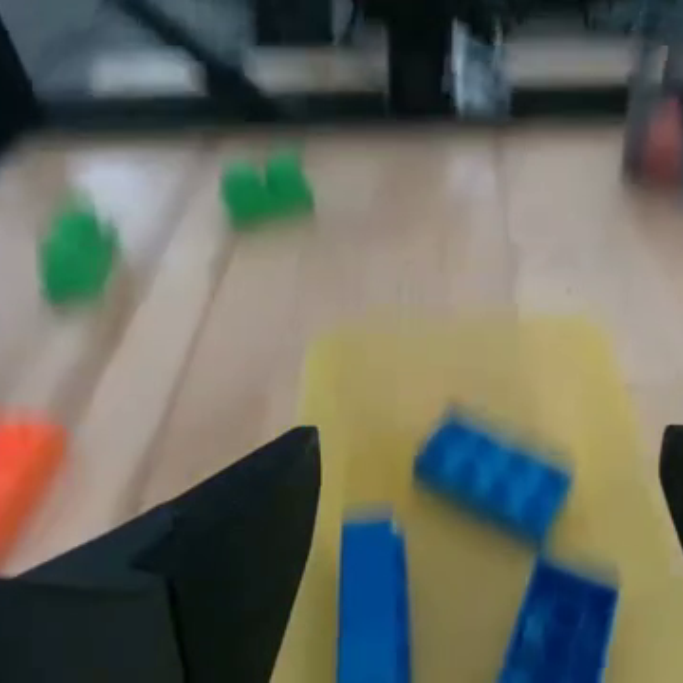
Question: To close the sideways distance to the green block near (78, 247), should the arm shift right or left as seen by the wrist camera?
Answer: left

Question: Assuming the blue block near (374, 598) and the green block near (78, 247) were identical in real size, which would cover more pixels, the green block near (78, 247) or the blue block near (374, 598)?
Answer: the blue block

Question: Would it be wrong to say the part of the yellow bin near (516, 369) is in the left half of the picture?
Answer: yes

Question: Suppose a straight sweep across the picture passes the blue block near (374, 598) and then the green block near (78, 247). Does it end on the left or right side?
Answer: left

